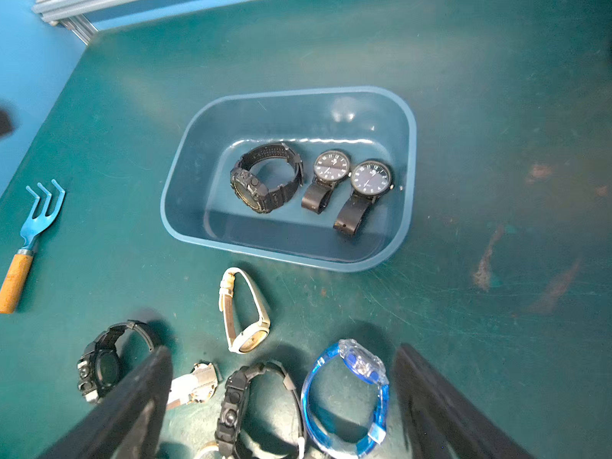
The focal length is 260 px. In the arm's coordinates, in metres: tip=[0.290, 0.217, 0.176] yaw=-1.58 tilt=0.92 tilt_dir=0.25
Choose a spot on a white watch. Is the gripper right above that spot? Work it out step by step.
White watch: pixel (242, 311)
Spot straight below the gripper: (327, 356)
Gap right in the picture ≈ -0.092 m
Gap up in the picture ≈ 0.038 m
Picture right, in the arm's axes = (cos(yaw), sin(yaw)) = (cos(-1.58), sin(-1.58)) = (-0.009, -1.000)
Picture up, in the arm's axes = (-sin(yaw), cos(yaw)) = (1.000, -0.009)
Move = gap right · picture right + gap up · picture up = -0.092 · (-0.009, -1.000) + 0.038 · (1.000, -0.009) = (0.039, 0.092) m
Goal = tip + move = (0.290, 0.217) + (0.039, 0.092) = (0.329, 0.309) m
Distance to move = √(0.039² + 0.092²) = 0.100 m
Lined up (within 0.02 m)? 0.100 ≥ 0.02, so no
